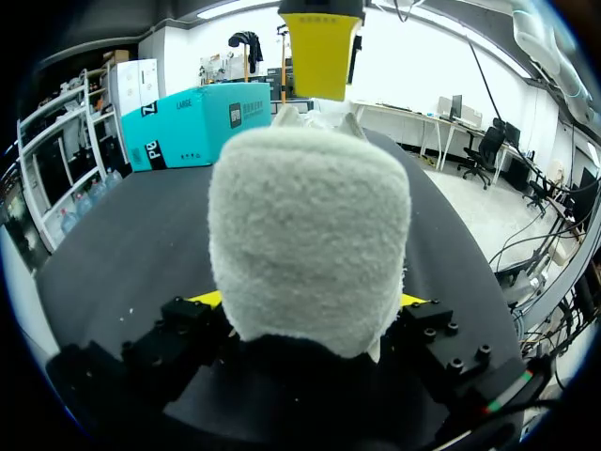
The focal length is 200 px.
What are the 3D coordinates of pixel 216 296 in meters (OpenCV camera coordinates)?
(-0.043, 0.037, 0.085)

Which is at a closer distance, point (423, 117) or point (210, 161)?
point (210, 161)

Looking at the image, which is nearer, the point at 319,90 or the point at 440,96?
the point at 319,90

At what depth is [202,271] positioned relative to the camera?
150mm

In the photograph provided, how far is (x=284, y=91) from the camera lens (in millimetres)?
2115

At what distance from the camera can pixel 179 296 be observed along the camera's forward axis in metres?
0.13

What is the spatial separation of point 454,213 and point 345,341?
0.26 meters

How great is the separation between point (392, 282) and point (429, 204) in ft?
0.78

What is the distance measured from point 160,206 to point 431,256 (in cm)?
34.5

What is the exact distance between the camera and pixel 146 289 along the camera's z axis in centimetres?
12.6

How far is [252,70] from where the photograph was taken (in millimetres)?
1998

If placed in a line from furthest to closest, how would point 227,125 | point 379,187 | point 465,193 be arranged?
point 465,193 → point 227,125 → point 379,187

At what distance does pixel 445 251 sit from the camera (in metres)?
0.17

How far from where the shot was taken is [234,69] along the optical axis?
212.4cm

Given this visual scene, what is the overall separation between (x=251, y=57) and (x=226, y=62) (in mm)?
802

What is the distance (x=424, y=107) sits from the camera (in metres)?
2.32

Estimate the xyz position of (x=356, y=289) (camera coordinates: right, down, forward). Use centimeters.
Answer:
(1.4, 1.9, 5.0)

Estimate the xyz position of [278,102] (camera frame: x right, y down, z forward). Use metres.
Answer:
(-0.360, -1.602, 2.330)

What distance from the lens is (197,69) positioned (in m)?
2.32

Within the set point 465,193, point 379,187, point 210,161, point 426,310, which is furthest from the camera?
point 465,193

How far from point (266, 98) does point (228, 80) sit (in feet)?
8.49

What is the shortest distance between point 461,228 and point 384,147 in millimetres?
314
